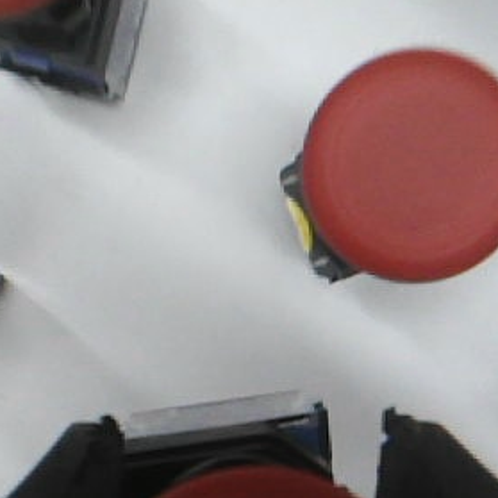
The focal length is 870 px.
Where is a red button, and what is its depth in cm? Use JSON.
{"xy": [418, 143], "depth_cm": 14.5}
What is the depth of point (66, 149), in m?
0.223
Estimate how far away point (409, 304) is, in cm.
22.0
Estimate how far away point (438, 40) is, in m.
0.218
